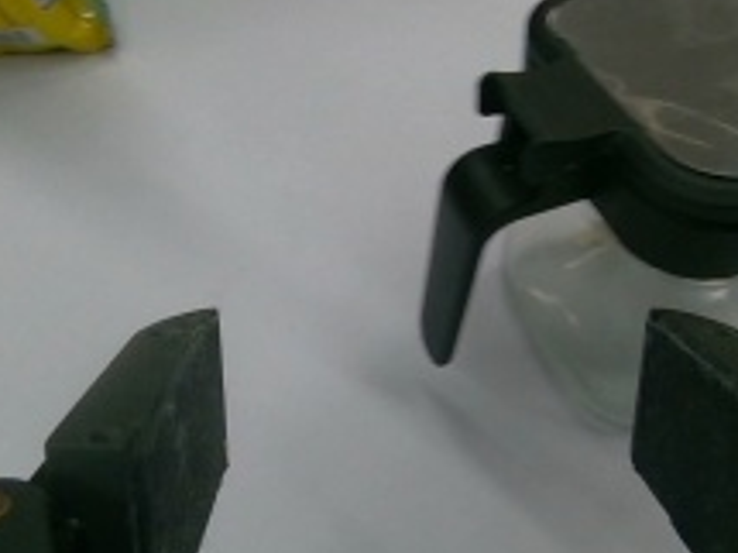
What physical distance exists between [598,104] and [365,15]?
20.3 cm

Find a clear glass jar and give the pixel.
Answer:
(691, 303)

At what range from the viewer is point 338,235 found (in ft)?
0.80

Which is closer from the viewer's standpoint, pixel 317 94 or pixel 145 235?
pixel 145 235

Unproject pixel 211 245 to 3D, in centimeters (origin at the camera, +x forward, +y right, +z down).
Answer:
(24.5, -5.1, -1.0)

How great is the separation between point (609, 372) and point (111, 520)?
0.531 feet

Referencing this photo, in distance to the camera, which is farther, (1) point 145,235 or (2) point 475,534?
(1) point 145,235

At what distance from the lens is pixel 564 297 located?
0.22 meters

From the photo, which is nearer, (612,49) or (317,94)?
(612,49)

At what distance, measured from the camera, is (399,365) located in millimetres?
210

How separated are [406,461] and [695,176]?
0.330ft

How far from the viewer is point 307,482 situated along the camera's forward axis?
0.622ft

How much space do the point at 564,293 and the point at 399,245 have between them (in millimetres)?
54

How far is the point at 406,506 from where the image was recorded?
0.18 metres

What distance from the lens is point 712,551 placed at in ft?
0.27

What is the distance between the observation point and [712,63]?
0.15m

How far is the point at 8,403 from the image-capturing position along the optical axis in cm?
21.2

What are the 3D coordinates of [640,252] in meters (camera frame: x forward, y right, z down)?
(0.143, 0.052, -0.004)
